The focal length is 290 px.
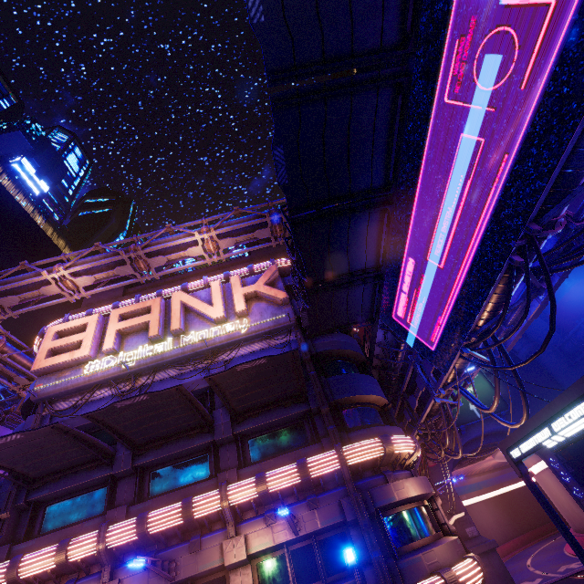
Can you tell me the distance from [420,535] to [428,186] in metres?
13.8

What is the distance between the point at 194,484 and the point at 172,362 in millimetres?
6652

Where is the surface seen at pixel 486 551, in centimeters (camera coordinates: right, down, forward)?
(1710, 2278, 2562)

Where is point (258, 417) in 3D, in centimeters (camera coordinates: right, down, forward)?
(-171, 646, 1502)

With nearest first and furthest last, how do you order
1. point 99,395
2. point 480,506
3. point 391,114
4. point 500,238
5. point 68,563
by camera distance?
point 500,238 → point 391,114 → point 68,563 → point 99,395 → point 480,506

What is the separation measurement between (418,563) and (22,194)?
311 ft

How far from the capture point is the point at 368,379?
16.9m

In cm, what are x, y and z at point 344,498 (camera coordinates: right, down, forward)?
(218, 859, 1214)

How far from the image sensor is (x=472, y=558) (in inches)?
451

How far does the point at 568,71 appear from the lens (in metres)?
5.77

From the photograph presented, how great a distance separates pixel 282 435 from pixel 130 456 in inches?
295

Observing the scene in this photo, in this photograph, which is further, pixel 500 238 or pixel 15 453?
pixel 15 453

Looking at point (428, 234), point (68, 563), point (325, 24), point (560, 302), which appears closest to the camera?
point (325, 24)

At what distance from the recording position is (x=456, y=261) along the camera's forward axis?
33.4 feet

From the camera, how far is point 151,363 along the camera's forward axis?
1695 cm

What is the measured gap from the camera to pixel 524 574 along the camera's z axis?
33.6 meters

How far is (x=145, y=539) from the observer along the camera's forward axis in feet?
38.6

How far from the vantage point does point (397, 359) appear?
19484 mm

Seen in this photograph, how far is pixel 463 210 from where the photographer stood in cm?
907

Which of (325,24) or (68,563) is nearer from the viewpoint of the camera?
(325,24)

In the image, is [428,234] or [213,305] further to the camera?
[213,305]

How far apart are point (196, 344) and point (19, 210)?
7519cm

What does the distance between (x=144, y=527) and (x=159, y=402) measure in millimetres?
4753
